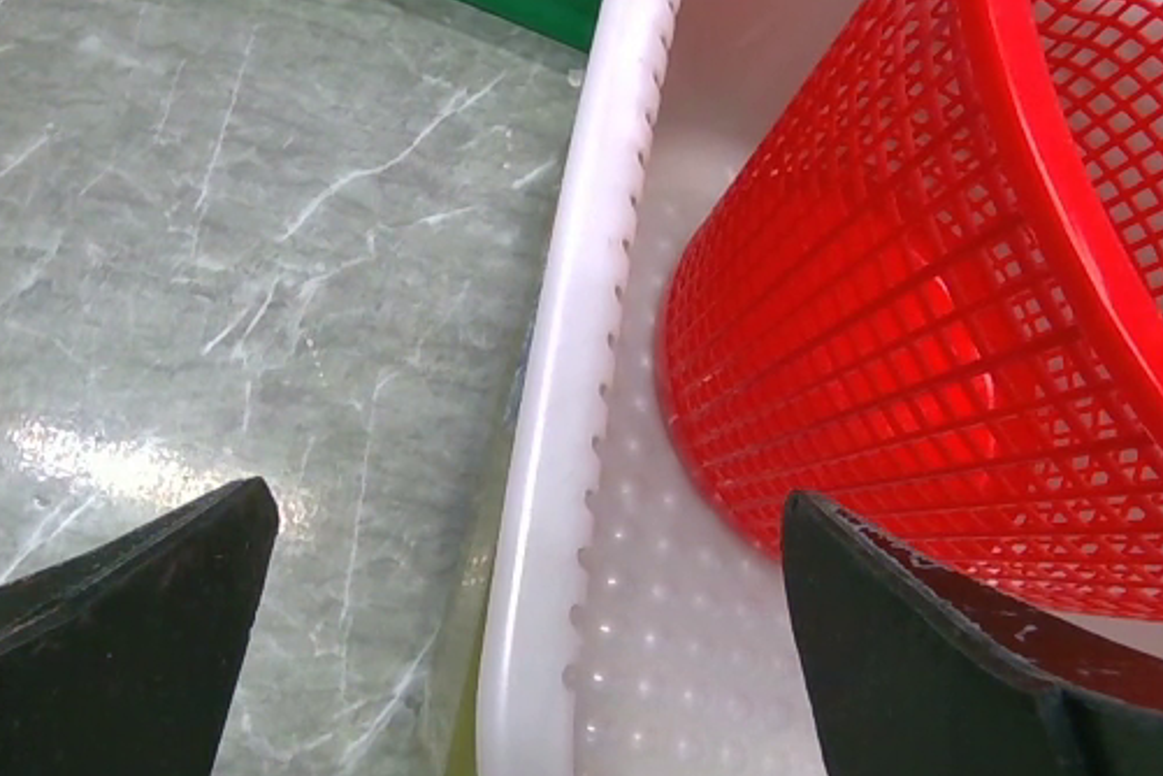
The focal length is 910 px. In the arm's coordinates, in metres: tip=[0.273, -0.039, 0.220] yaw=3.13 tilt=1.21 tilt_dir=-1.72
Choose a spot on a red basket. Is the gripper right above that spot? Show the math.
Red basket: pixel (987, 305)
Spot straight below the gripper: (350, 601)
Offset right in the image ~ 0.087 m
Offset up in the image ~ 0.043 m
Image right, in the arm's axes = (cos(yaw), sin(yaw)) = (cos(3.13), sin(3.13)) = (-1.000, 0.012)
Image up, in the arm's axes = (-sin(yaw), cos(yaw)) = (-0.012, -1.000)
Move = offset right * image right + offset up * image up = 0.087 * (-1.000, 0.012) + 0.043 * (-0.012, -1.000) = (-0.088, -0.042) m
New position = tip + move = (0.273, -0.039) + (-0.088, -0.042) = (0.185, -0.081) m
Length of the move = sqrt((-0.088)**2 + (-0.042)**2) = 0.098 m
Lined up (within 0.02 m)? 0.098 >= 0.02, so no
